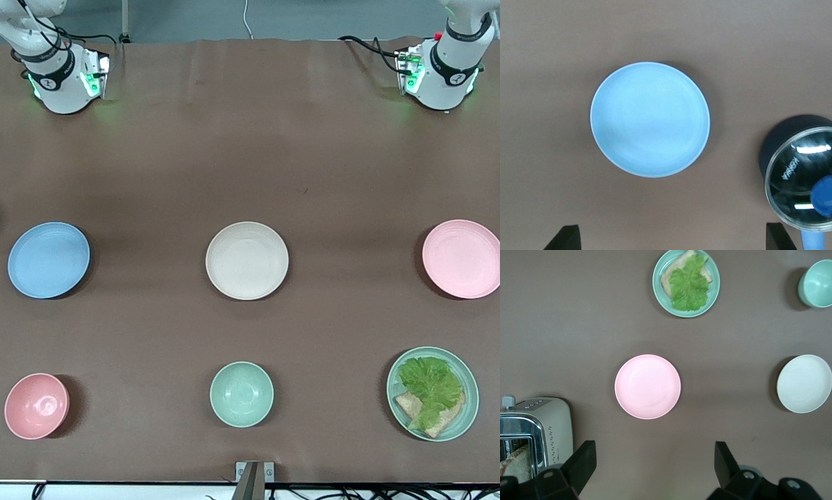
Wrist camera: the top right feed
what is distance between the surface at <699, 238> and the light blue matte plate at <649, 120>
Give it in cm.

Around 25.1 centimetres.

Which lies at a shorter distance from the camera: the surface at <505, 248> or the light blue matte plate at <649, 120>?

The light blue matte plate at <649, 120>.

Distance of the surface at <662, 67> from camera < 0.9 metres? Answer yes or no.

Yes.

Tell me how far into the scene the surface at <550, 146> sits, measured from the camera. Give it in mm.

Around 584 millimetres.

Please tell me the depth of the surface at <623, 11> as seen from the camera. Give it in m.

Around 0.501 metres.

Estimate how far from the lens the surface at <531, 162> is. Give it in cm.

Around 59.6 centimetres.

